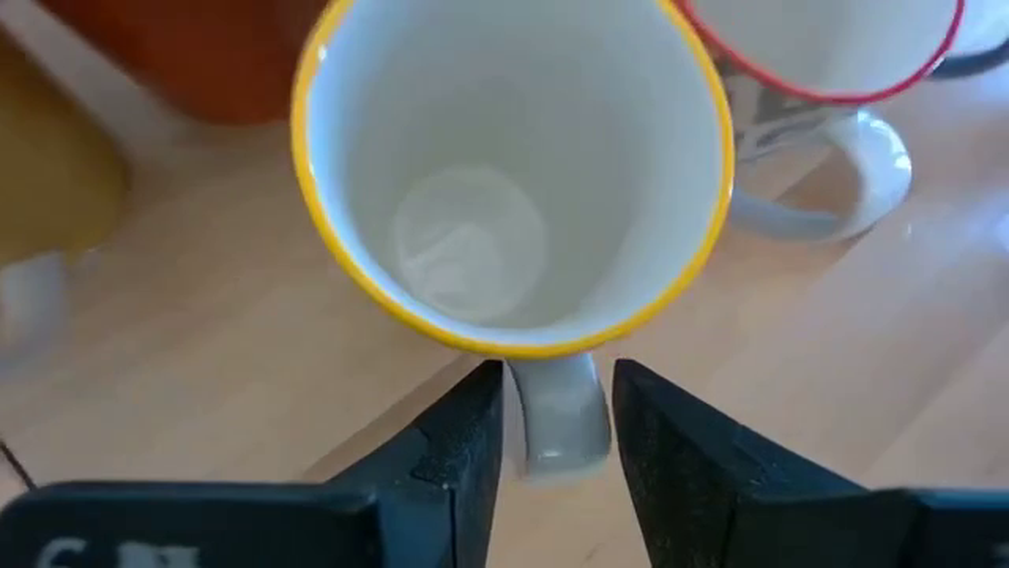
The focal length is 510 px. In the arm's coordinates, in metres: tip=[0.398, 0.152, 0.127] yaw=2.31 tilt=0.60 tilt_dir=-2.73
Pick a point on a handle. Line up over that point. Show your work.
Handle: at (562, 396)
Going straight down, the gripper lands at: (556, 377)
Error right in the image: about -0.002 m
Error up in the image: about -0.004 m
Image right, in the arm's axes = (cos(yaw), sin(yaw)) = (cos(2.31), sin(2.31)) = (-0.674, 0.739)
Image up, in the arm's axes = (-sin(yaw), cos(yaw)) = (-0.739, -0.674)
Move = error right * image right + error up * image up = -0.002 * (-0.674, 0.739) + (-0.004) * (-0.739, -0.674) = (0.004, 0.001) m
Target = tip + move = (0.398, 0.152) + (0.004, 0.001) = (0.402, 0.153) m
Distance to move = sqrt(0.004^2 + 0.001^2) = 0.004 m
Lined up before the move (within 0.02 m)? 0.004 < 0.02, so yes
